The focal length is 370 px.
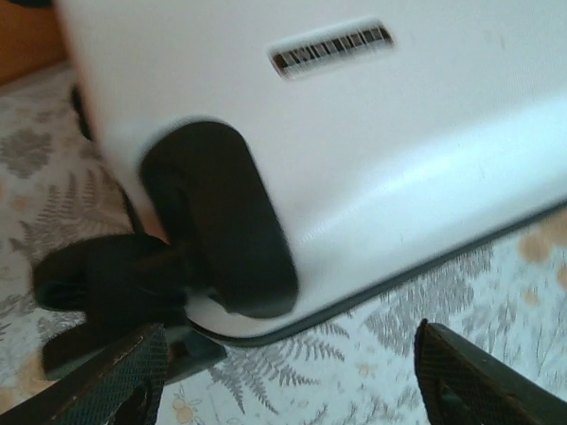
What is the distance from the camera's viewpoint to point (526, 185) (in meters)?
0.172

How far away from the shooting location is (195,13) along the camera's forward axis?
0.166 m

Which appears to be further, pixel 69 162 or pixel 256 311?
pixel 69 162

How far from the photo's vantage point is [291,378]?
1.031 feet

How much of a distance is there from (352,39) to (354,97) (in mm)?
32

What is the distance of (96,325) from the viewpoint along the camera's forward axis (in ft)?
0.428

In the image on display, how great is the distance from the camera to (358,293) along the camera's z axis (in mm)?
203

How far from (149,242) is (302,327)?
100 millimetres

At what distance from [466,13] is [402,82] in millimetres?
53

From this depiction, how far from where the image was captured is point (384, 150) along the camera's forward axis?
140 mm

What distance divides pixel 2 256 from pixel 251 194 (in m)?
0.340

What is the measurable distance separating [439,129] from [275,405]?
0.858 ft

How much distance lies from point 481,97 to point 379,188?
0.200ft

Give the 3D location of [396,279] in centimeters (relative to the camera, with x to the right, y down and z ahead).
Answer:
(6.5, 3.9, 21.1)

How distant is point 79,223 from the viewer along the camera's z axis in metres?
0.362

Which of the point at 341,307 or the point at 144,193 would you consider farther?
the point at 341,307

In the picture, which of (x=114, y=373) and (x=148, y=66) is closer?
(x=114, y=373)

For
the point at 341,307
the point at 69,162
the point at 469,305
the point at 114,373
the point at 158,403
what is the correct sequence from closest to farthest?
the point at 114,373 → the point at 158,403 → the point at 341,307 → the point at 469,305 → the point at 69,162

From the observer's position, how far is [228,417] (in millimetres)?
302

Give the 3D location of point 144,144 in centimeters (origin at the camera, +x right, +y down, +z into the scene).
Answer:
(-5.4, -2.7, 14.4)

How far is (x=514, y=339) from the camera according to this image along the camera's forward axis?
0.329 meters

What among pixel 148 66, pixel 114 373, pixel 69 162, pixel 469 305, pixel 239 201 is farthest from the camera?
pixel 69 162

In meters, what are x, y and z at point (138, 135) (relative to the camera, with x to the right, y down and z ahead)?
(-0.056, -0.030, 0.143)
